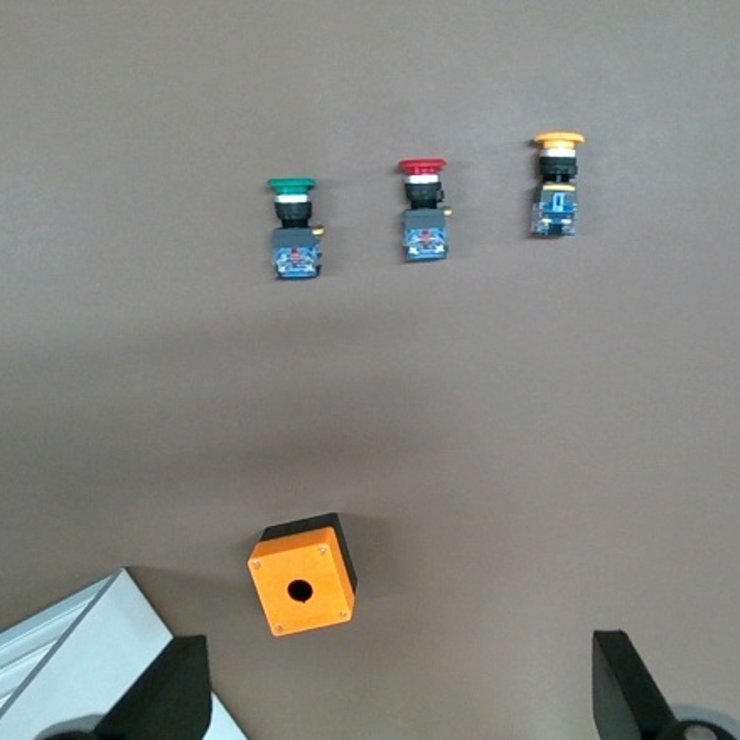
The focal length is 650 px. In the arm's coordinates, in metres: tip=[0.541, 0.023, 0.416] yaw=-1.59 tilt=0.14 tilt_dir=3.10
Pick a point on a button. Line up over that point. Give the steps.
Button: at (294, 228)
Where the gripper would land: (427, 355)
Error right in the image ≈ -0.102 m
Error up in the image ≈ 0.109 m
Image right, in the arm's axes = (cos(yaw), sin(yaw)) = (cos(-1.59), sin(-1.59)) = (-0.019, -1.000)
Image up, in the arm's axes = (-sin(yaw), cos(yaw)) = (1.000, -0.019)
Move = error right * image right + error up * image up = -0.102 * (-0.019, -1.000) + 0.109 * (1.000, -0.019) = (0.111, 0.100) m
Goal = tip + move = (0.541, 0.023) + (0.111, 0.100) = (0.652, 0.123) m
Distance to move = sqrt(0.111^2 + 0.100^2) = 0.149 m
Lined up before moving (within 0.02 m)? 0.149 >= 0.02, so no
